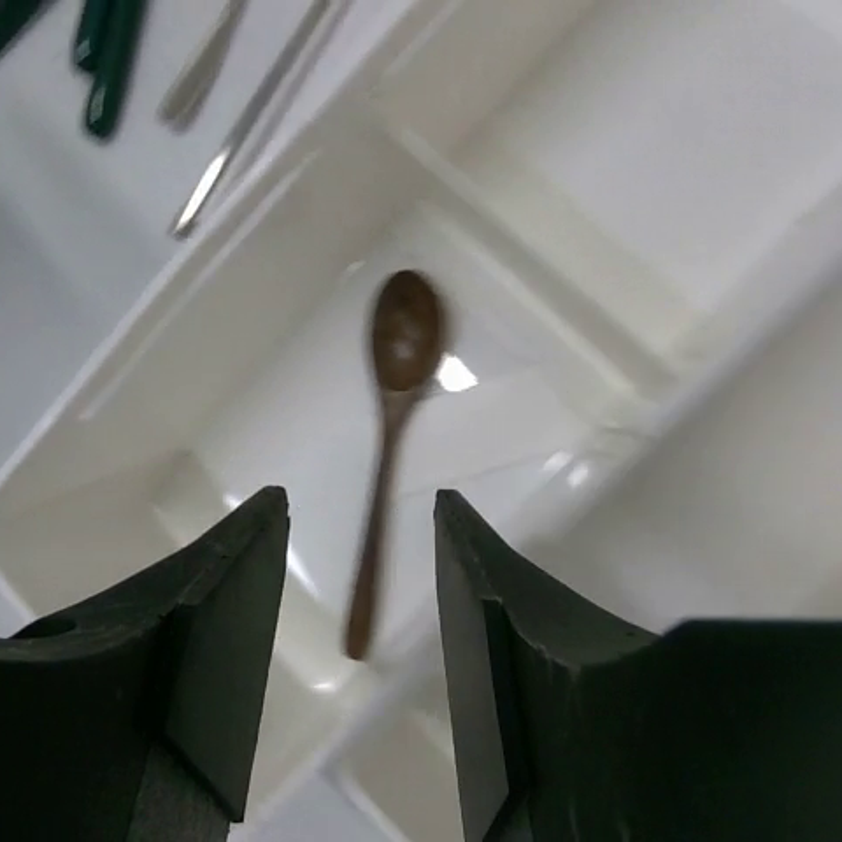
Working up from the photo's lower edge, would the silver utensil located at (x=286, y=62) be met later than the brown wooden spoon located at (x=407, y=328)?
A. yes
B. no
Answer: A
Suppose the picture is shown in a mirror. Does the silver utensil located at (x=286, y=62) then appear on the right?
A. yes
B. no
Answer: A
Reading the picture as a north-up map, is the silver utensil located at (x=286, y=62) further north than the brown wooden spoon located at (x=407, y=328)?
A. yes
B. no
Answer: A
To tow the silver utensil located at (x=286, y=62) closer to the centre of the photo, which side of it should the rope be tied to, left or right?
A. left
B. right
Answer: B
